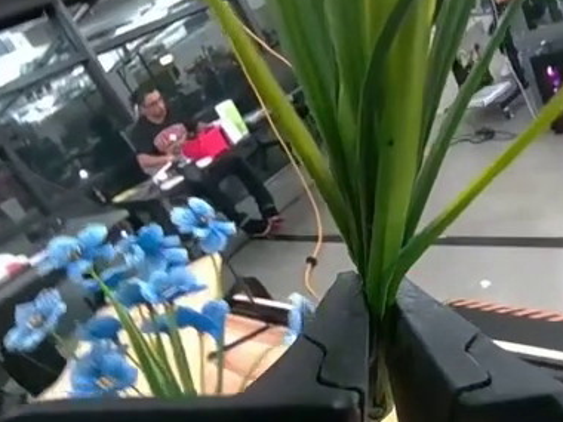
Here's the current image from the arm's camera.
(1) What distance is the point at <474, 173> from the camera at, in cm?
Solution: around 278.8 cm
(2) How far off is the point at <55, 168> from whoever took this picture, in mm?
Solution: around 3956 mm
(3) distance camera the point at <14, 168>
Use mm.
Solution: around 1667 mm
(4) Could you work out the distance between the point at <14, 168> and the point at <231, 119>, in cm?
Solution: around 141.9 cm
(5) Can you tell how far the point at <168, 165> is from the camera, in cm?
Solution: around 306.2 cm
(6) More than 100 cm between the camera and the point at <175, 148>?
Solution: yes
